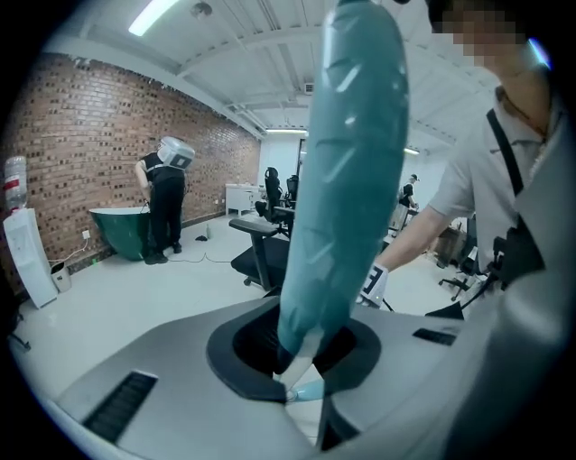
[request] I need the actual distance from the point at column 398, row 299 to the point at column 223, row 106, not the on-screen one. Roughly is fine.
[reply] About 176 inches.
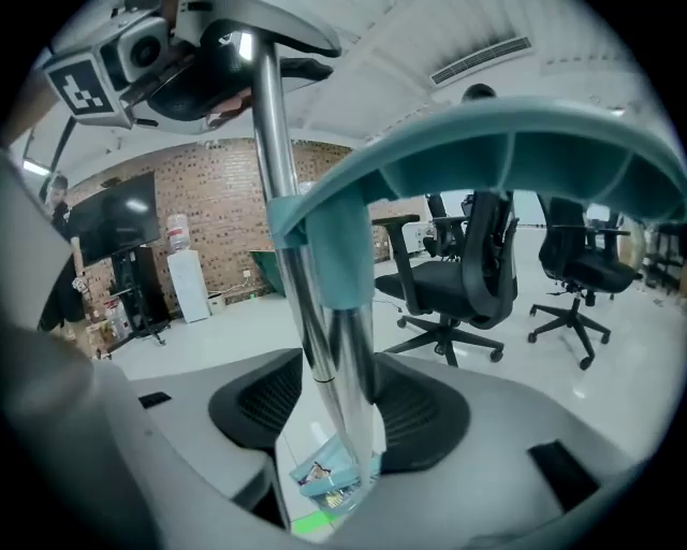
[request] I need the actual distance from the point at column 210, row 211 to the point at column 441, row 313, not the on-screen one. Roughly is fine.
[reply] About 104 inches.
